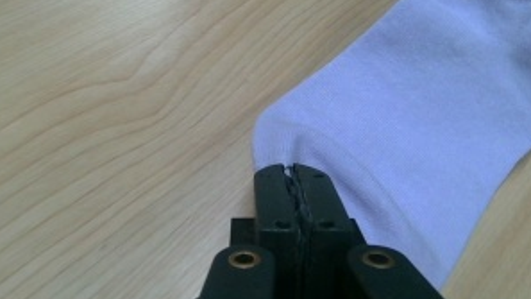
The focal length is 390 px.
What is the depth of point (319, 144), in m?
0.164
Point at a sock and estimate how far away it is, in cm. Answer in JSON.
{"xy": [488, 54], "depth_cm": 17.6}
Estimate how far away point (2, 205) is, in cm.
14.7
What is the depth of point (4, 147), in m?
0.159
